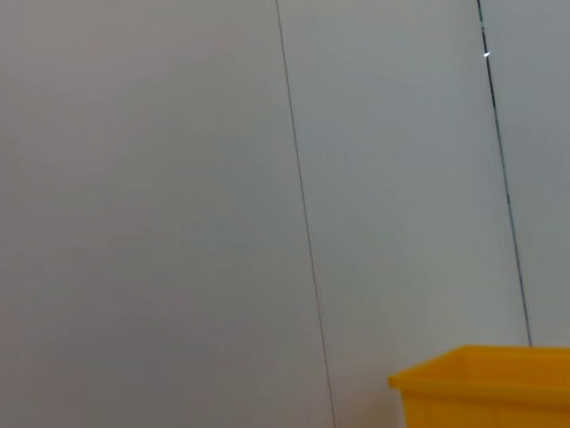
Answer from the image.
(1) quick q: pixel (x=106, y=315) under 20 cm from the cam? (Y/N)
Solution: N
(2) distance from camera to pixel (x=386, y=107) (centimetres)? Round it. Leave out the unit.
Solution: 73
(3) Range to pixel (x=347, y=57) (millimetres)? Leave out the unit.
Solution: 700
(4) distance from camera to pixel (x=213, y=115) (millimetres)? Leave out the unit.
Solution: 558
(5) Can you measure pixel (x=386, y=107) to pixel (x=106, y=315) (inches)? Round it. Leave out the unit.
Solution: 17
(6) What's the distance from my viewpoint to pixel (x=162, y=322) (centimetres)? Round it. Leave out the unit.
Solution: 49
